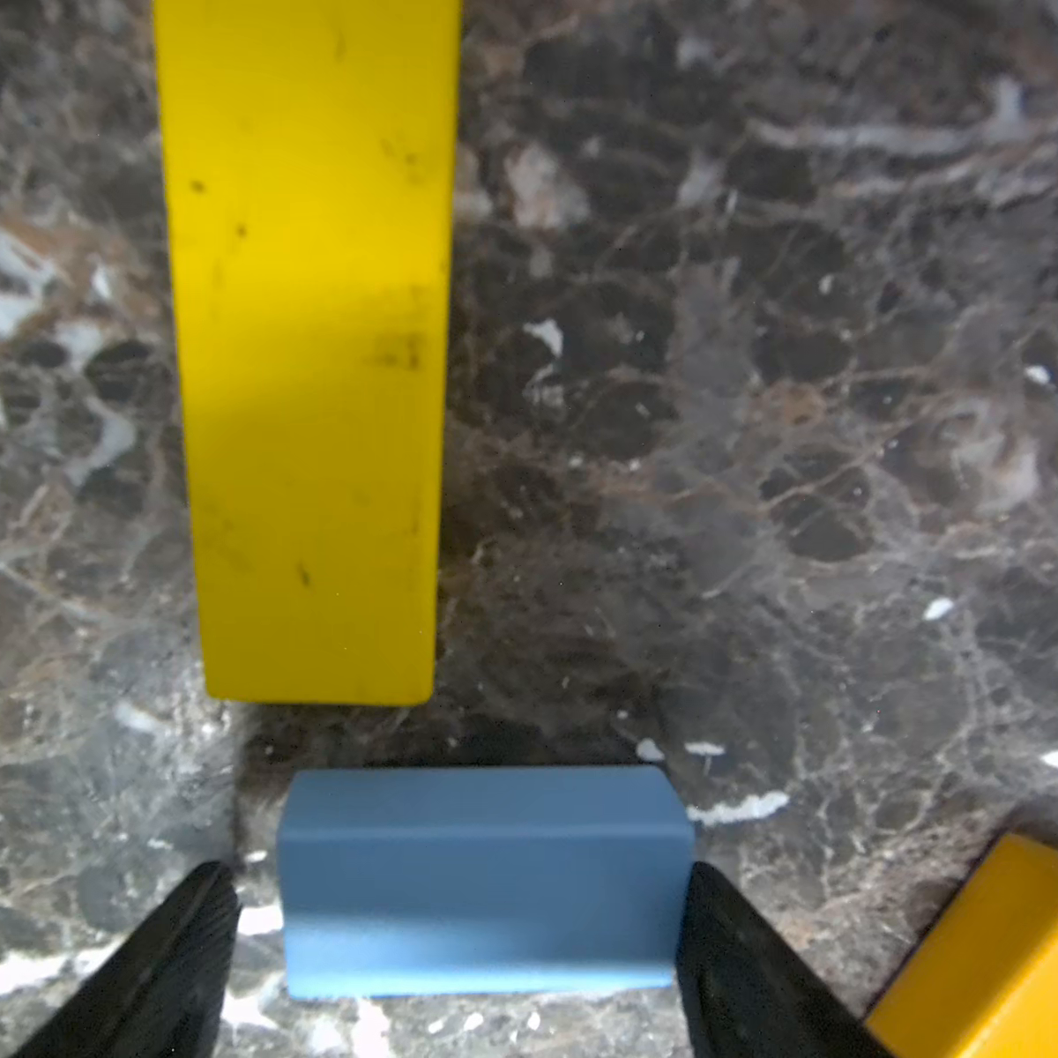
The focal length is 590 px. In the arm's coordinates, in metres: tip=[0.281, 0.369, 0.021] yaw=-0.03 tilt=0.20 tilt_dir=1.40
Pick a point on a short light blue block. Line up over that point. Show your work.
Short light blue block: pixel (484, 880)
Going straight down, the gripper lands at: (455, 879)
Gap right in the image: about 0.003 m
Gap up in the image: about 0.013 m
Image right, in the arm's axes = (cos(yaw), sin(yaw)) = (cos(-0.03), sin(-0.03)) = (1.000, -0.030)
Image up, in the arm's axes = (-sin(yaw), cos(yaw)) = (0.030, 1.000)
Move = gap right * image right + gap up * image up = 0.003 * (1.000, -0.030) + 0.013 * (0.030, 1.000) = (0.003, 0.013) m
New position = tip + move = (0.281, 0.369) + (0.003, 0.013) = (0.284, 0.382) m
Distance to move = sqrt(0.003^2 + 0.013^2) = 0.013 m
Lined up before moving (within 0.02 m)? 0.013 < 0.02, so yes
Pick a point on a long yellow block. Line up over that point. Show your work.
Long yellow block: pixel (310, 349)
Going straight down, the gripper lands at: (455, 879)
Gap right in the image: about -0.017 m
Gap up in the image: about 0.076 m
Image right, in the arm's axes = (cos(yaw), sin(yaw)) = (cos(-0.03), sin(-0.03)) = (1.000, -0.030)
Image up, in the arm's axes = (-sin(yaw), cos(yaw)) = (0.030, 1.000)
Move = gap right * image right + gap up * image up = -0.017 * (1.000, -0.030) + 0.076 * (0.030, 1.000) = (-0.015, 0.077) m
New position = tip + move = (0.281, 0.369) + (-0.015, 0.077) = (0.266, 0.446) m
Distance to move = sqrt((-0.015)^2 + 0.077^2) = 0.078 m
Lined up before moving (within 0.02 m)? 0.078 >= 0.02, so no
